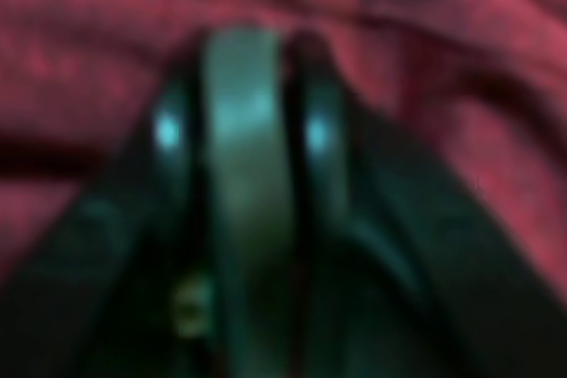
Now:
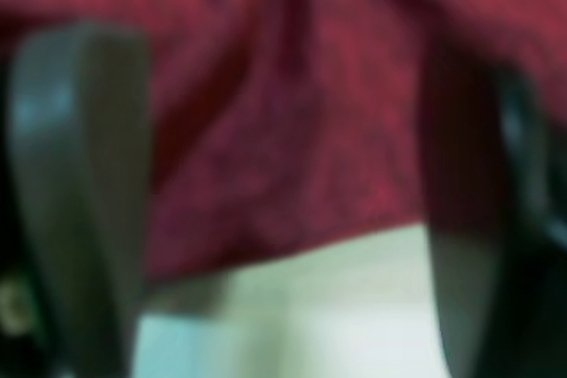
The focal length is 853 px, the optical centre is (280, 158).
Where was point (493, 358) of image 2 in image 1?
on the gripper
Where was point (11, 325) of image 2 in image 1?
on the gripper
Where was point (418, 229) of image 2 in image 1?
out of view
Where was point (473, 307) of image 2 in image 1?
on the gripper
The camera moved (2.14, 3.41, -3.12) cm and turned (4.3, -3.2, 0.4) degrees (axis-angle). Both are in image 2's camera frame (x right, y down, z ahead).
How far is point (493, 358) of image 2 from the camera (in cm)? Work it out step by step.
In image 1: it moves with the camera, so can't triangulate
Depth by eye ≈ 9.2 cm
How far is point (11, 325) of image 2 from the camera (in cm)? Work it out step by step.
In image 1: it moves with the camera, so can't triangulate
Depth by eye ≈ 8.9 cm
